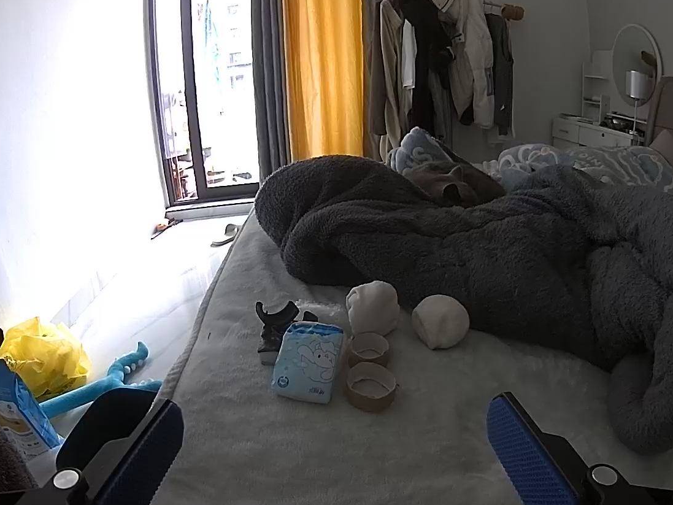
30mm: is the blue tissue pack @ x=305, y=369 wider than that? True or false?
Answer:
true
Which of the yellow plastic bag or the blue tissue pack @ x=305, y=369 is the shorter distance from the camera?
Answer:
Pretty sure it's the blue tissue pack.
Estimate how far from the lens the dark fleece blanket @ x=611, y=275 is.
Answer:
The camera is 336mm from the dark fleece blanket @ x=611, y=275.
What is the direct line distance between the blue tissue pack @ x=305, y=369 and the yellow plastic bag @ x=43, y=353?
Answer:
It comes to 1028mm.
